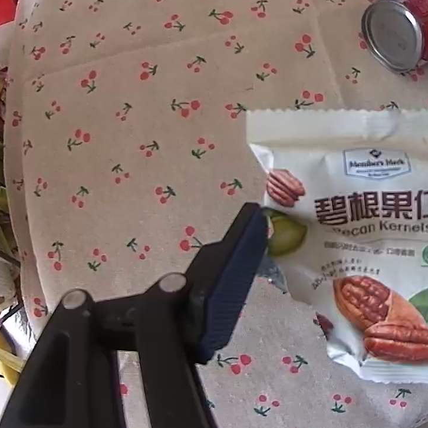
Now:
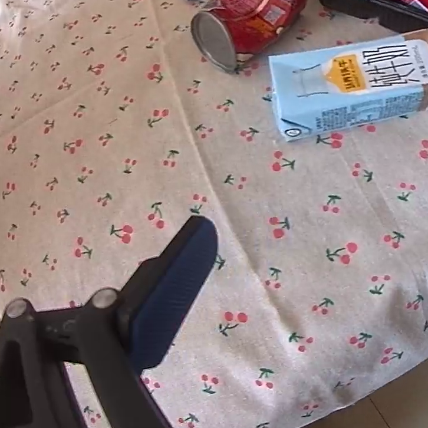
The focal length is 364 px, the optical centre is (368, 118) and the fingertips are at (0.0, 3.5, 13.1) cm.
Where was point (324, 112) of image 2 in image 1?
out of view
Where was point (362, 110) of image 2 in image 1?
out of view
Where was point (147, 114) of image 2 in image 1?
[295, 93]
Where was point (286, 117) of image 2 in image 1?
out of view
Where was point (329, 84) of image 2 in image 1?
out of view
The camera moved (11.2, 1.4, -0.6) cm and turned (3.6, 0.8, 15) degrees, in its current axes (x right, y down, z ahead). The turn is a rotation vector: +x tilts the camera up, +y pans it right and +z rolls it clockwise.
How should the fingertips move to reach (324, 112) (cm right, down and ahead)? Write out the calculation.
In image 1: out of view, so can't triangulate
Depth by eye ≈ 21.4 cm
Right of the camera = (x - centre x) · depth / focal length = (324 - 368) · 21.4 / 364 = -2.6 cm
Down from the camera = (y - centre y) · depth / focal length = (112 - 118) · 21.4 / 364 = -0.4 cm
Offset = (right, down, depth) - fingertips = (-2.6, -0.4, 21.4) - (0.0, 3.5, 13.1) = (-2.6, -3.9, 8.3) cm
Between the fingers? no
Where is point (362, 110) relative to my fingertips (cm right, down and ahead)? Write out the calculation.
In image 1: out of view, so can't triangulate
Depth by eye ≈ 22.5 cm
Right of the camera = (x - centre x) · depth / focal length = (362 - 368) · 22.5 / 364 = -0.4 cm
Down from the camera = (y - centre y) · depth / focal length = (110 - 118) · 22.5 / 364 = -0.5 cm
Offset = (right, down, depth) - fingertips = (-0.4, -0.5, 22.5) - (0.0, 3.5, 13.1) = (-0.4, -4.0, 9.4) cm
Between the fingers? no
